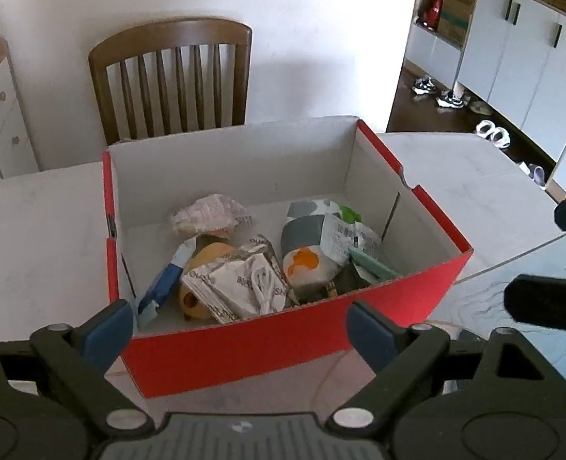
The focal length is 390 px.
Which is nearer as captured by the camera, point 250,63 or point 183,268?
point 183,268

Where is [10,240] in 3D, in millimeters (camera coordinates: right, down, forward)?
(-318, 16, 374)

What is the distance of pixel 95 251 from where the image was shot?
1.260ft

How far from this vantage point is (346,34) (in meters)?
1.142

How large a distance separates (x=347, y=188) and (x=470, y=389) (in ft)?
1.393

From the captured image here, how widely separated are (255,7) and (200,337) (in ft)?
3.396

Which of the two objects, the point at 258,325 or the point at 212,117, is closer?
the point at 258,325

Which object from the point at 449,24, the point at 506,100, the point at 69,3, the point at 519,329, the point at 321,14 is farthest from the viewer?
the point at 449,24

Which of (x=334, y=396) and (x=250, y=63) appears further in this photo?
(x=250, y=63)

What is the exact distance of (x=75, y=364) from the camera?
73 mm

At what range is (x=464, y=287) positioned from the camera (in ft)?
1.338

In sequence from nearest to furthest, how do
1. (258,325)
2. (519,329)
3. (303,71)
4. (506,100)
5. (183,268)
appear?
1. (258,325)
2. (183,268)
3. (519,329)
4. (303,71)
5. (506,100)

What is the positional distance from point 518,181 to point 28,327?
729mm

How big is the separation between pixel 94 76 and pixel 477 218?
88.1 cm

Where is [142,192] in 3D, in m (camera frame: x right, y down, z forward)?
(-0.146, -0.039, 0.385)

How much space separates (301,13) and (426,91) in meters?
1.840

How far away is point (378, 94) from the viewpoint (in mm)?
1367

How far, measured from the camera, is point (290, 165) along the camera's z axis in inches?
17.00

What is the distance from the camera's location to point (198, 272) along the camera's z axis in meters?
0.310

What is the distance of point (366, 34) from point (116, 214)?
1158 mm

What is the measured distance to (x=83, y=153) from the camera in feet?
3.645

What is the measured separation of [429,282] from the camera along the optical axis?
0.964 feet

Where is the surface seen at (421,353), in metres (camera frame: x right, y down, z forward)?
(0.034, 0.030, 0.086)
